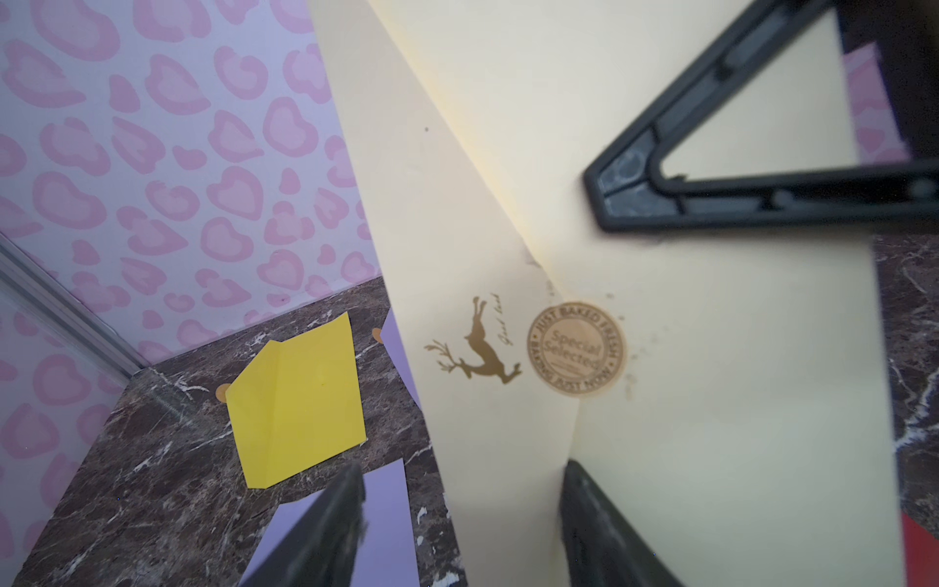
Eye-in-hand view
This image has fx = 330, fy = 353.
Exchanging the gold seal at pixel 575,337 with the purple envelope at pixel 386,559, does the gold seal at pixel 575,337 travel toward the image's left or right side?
Left
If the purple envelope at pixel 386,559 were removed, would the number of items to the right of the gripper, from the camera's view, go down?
No
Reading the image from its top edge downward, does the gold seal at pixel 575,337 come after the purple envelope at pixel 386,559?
No
